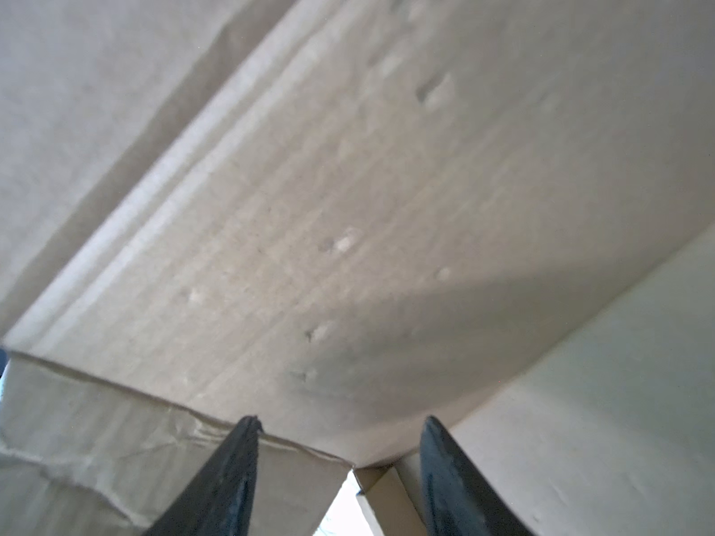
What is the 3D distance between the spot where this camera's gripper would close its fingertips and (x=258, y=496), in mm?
68

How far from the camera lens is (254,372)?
0.11m

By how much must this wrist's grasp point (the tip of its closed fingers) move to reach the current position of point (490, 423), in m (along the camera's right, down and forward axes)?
(0.090, 0.043, 0.102)

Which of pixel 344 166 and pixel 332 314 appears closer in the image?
pixel 344 166

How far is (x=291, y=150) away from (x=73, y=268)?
5.2cm

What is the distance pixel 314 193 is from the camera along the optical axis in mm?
70

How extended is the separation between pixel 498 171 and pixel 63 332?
12.0 centimetres

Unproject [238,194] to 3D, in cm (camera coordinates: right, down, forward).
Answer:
(-2.6, -1.5, 6.3)

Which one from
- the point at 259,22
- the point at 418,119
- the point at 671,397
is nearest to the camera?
the point at 259,22

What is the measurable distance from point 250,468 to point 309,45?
9.3cm

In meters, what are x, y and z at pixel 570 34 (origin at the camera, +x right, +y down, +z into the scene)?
(0.048, -0.049, 0.069)

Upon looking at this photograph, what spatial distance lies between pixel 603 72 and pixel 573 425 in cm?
17.7

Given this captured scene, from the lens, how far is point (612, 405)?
17.9 centimetres

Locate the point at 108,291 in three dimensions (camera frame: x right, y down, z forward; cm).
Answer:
(-5.8, 0.5, 6.7)

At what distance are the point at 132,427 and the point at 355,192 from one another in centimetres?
10.0

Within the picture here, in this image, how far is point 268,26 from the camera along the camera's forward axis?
4.8cm

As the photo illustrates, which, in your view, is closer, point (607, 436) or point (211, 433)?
point (211, 433)

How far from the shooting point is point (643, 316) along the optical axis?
18.4 centimetres

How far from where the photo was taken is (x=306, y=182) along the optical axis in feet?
0.22

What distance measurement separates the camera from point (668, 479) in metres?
0.17

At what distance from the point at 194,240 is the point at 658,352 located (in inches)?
9.32

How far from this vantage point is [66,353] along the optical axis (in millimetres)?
74

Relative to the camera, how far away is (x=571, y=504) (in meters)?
0.17

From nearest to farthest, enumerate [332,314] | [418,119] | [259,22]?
[259,22] < [418,119] < [332,314]

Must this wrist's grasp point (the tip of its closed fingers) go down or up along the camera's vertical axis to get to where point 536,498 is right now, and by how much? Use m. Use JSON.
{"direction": "down", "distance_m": 0.074}

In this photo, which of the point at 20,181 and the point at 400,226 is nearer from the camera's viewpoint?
the point at 20,181

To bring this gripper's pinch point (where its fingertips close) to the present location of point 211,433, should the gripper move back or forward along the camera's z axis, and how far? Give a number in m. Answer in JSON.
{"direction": "forward", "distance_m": 0.020}
